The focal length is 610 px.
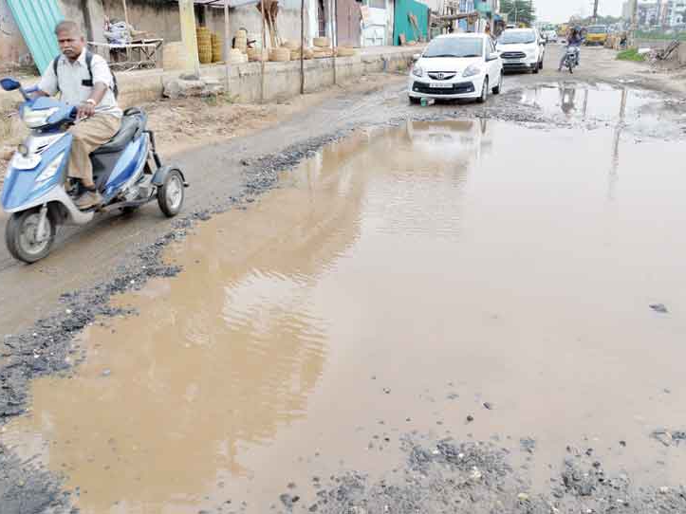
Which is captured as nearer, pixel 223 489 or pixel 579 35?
pixel 223 489

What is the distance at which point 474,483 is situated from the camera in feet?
8.39

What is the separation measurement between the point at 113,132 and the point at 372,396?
3484 millimetres

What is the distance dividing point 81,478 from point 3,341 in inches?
56.5

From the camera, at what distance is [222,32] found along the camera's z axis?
17985mm

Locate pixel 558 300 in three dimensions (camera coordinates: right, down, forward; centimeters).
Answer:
(148, 30, 420)

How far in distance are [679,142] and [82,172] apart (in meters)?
9.07

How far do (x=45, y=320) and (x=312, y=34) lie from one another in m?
22.3

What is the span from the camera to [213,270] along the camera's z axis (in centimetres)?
470

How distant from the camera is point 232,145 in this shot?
9361mm

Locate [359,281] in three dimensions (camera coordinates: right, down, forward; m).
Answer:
(0.12, 0.18, 4.53)

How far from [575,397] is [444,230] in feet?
8.75

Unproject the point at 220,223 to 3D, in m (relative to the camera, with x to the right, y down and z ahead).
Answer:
(-1.17, -0.32, 5.76)

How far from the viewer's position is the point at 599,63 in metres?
30.0

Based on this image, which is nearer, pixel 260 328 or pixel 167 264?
pixel 260 328

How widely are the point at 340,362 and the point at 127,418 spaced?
1171 mm

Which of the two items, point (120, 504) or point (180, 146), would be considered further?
point (180, 146)

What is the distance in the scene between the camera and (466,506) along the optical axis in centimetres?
243

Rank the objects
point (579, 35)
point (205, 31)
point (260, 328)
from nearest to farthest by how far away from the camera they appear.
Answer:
point (260, 328) < point (205, 31) < point (579, 35)

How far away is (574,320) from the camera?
3.93 meters

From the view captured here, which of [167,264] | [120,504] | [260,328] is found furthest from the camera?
[167,264]

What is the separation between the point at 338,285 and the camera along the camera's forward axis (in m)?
4.44

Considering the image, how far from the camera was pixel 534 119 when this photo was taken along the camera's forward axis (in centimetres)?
1204
